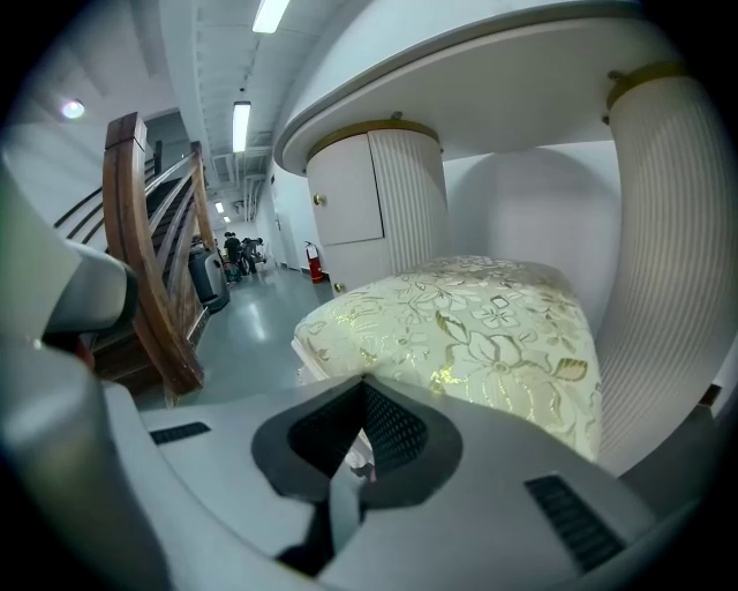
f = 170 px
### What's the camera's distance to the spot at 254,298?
about 1.86 m

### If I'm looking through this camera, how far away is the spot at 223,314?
about 1.47 m

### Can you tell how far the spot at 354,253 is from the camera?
about 0.40 m

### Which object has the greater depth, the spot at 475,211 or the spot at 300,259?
the spot at 300,259

